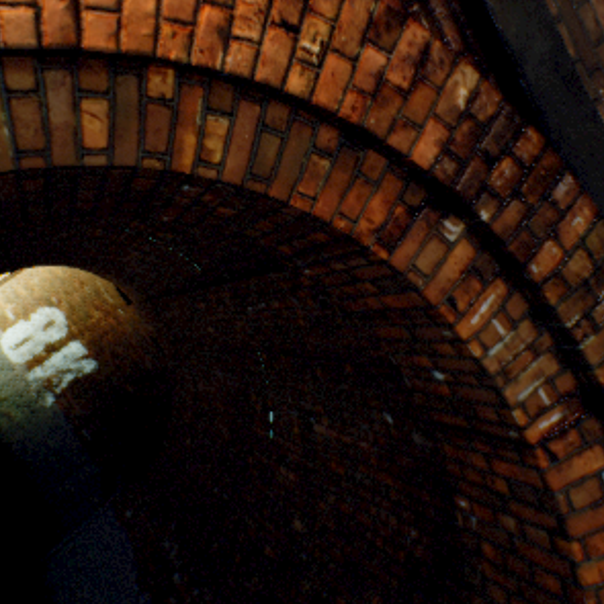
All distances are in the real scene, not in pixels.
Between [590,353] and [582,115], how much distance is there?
887 millimetres

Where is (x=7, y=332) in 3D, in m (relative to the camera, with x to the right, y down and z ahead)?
(-7.01, 0.64, 15.62)

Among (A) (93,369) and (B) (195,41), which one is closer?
(B) (195,41)

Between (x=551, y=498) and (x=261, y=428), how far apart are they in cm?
577

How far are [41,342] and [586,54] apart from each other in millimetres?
15327

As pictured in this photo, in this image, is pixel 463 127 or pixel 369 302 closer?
pixel 463 127

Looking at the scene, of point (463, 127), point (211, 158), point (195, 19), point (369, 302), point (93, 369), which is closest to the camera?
point (195, 19)

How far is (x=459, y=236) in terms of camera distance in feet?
7.72

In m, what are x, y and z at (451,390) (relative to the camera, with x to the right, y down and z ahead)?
(0.61, 0.34, 2.77)

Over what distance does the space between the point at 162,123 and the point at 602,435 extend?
6.45 feet

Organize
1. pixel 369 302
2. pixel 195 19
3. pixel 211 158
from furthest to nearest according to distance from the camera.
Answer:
pixel 369 302, pixel 211 158, pixel 195 19

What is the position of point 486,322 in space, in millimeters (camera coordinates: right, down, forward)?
(667, 60, 2416)

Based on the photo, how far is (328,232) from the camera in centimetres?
226

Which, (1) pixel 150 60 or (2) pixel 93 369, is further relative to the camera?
(2) pixel 93 369

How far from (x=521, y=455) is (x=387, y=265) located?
36.2 inches

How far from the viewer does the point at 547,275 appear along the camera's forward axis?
92.5 inches

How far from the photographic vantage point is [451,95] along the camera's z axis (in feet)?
7.00

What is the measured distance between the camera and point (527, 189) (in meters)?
2.30

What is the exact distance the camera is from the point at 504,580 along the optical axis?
115 inches

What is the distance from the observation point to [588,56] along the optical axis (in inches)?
102

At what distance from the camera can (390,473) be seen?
5.17 metres

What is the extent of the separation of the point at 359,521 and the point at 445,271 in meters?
3.71

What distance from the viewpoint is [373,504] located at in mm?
5393
